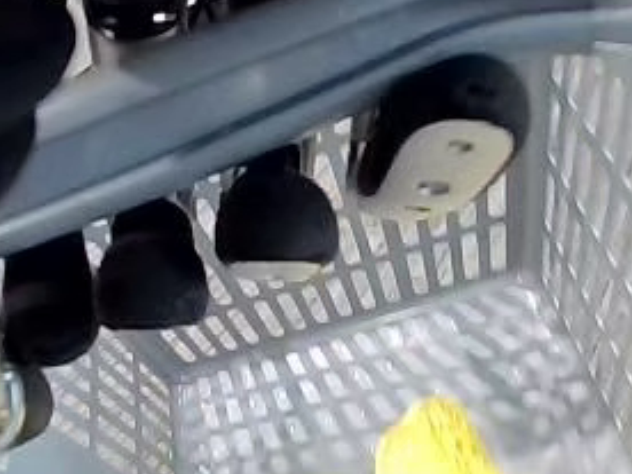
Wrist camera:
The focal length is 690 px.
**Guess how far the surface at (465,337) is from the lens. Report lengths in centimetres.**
Looks like 38.3 centimetres.

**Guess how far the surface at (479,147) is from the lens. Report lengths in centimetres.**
Looks like 9.3 centimetres.

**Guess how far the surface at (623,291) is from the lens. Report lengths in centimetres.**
Looks like 28.5 centimetres.

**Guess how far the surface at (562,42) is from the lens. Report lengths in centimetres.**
Looks like 8.7 centimetres.

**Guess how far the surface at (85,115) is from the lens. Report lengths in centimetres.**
Looks like 7.8 centimetres.

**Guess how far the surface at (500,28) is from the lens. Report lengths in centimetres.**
Looks like 8.4 centimetres.

